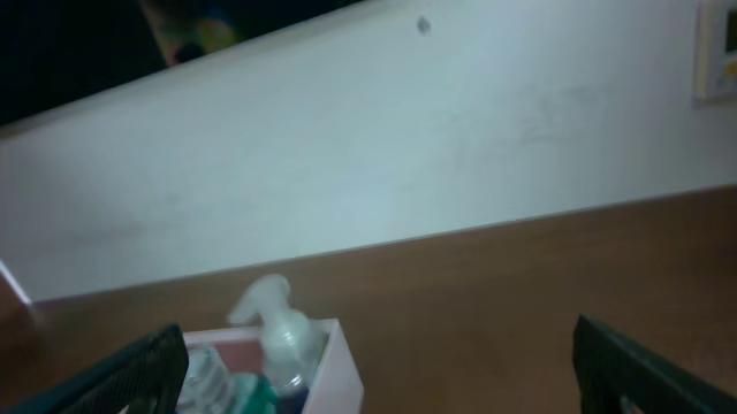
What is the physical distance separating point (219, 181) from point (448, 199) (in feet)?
1.37

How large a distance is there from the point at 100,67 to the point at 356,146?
46.9cm

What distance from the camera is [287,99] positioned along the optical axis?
61.4cm

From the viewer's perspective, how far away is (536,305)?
43.6cm

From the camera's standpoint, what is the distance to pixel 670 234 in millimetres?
488

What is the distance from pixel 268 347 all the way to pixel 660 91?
61.3 centimetres

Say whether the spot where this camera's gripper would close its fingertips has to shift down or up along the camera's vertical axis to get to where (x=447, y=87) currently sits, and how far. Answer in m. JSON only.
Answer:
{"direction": "up", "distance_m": 0.214}

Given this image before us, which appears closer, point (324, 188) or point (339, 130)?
point (339, 130)

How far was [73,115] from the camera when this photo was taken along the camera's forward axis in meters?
0.69

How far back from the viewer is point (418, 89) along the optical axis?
0.58 m

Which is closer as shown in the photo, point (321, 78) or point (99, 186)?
point (321, 78)

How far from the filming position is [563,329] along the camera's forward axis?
39.1cm

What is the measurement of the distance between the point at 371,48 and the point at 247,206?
0.36 m

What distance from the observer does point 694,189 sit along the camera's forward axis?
1.869ft

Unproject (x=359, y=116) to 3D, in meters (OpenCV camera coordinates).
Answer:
(-0.009, -0.144, 0.606)

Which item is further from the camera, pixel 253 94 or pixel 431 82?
pixel 253 94

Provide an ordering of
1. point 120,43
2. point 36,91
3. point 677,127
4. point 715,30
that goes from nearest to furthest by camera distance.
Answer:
1. point 715,30
2. point 677,127
3. point 120,43
4. point 36,91

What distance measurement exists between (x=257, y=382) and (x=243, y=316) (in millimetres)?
56

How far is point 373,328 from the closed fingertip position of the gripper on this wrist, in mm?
402

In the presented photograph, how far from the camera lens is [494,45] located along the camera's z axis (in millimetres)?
536

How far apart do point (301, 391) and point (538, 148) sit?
19.44 inches

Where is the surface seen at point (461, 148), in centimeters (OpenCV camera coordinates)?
(15.4, -9.2, 60.1)

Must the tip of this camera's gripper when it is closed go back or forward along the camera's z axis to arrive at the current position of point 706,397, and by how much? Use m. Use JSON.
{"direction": "back", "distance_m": 0.036}

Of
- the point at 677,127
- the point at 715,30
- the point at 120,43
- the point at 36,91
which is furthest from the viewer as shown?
the point at 36,91

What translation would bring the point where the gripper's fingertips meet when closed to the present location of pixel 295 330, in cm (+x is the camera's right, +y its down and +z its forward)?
(-5.6, 6.6, 20.7)

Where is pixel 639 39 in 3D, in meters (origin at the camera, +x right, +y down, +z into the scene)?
(0.375, -0.228, 0.506)

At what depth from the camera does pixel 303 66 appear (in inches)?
23.22
